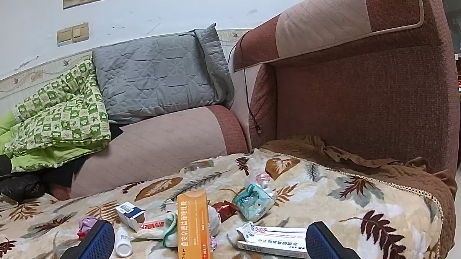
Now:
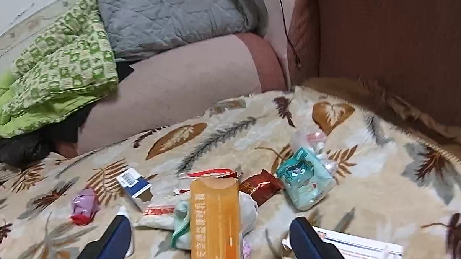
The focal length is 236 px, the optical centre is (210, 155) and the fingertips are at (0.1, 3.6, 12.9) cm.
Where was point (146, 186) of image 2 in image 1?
[140, 212]
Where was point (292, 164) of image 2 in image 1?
[244, 195]
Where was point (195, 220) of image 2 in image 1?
[180, 218]
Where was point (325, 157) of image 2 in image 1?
[270, 190]
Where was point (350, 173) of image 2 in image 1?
[288, 200]
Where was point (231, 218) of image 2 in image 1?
[203, 213]
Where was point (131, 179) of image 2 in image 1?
[128, 208]
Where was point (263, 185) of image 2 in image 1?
[224, 207]
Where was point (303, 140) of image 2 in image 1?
[253, 180]
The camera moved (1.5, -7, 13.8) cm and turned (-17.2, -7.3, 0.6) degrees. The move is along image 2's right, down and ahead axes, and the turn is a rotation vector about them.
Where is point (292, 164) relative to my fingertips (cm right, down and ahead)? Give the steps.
In image 1: (244, 195)
Lens distortion: small
Without the rotation = (244, 195) rotated by (17.2, 7.3, -0.6) degrees = (275, 123)
Shift in y = 123 − 164 = -41 px
Pixels from centre = 123 − 155 = -32 px
Depth = (focal length × move down − pixels from centre × move ahead) ÷ shift = (236 × (-7) − (-32) × 13.8) ÷ (-41) = (-1652 − (-441.6)) ÷ (-41) = -1210.4 ÷ (-41) = 29.5 cm
Right of the camera ≈ 10.7 cm
Down from the camera ≈ 1.3 cm
Offset = (right, down, depth) − fingertips = (10.7, 1.3, 29.5) − (0.1, 3.6, 12.9) = (10.6, -2.3, 16.6) cm
Between the fingers? no
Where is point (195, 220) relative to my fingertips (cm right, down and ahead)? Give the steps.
In image 1: (180, 218)
Lens distortion: small
Without the rotation = (180, 218) rotated by (17.2, 7.3, -0.6) degrees = (211, 146)
Shift in y = 146 − 220 = -74 px
Pixels from centre = 146 − 155 = -9 px
Depth = (focal length × move down − pixels from centre × move ahead) ÷ shift = (236 × (-7) − (-9) × 13.8) ÷ (-74) = (-1652 − (-124.2)) ÷ (-74) = -1527.8 ÷ (-74) = 20.6 cm
Right of the camera ≈ -1.3 cm
Down from the camera ≈ 6.0 cm
Offset = (right, down, depth) − fingertips = (-1.3, 6.0, 20.6) − (0.1, 3.6, 12.9) = (-1.4, 2.4, 7.7) cm
Between the fingers? no
